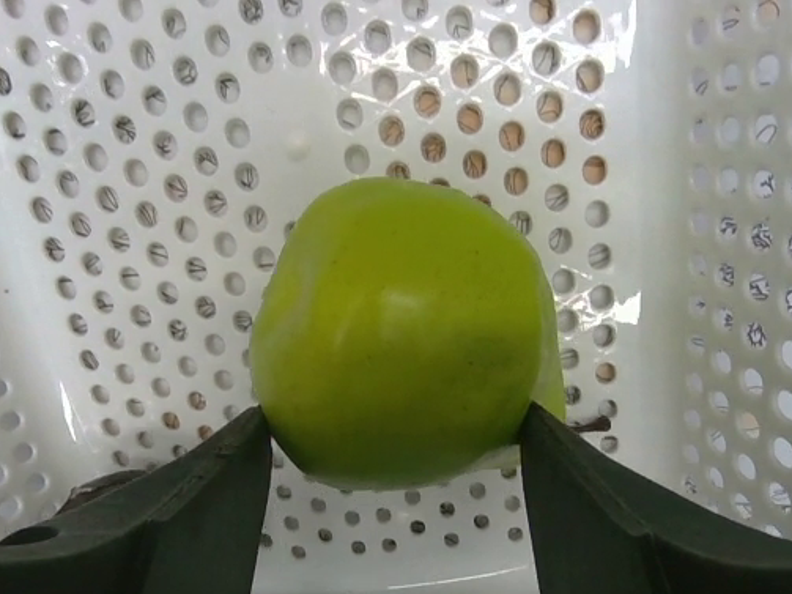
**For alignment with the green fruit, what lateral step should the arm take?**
0.2 centimeters to the right or so.

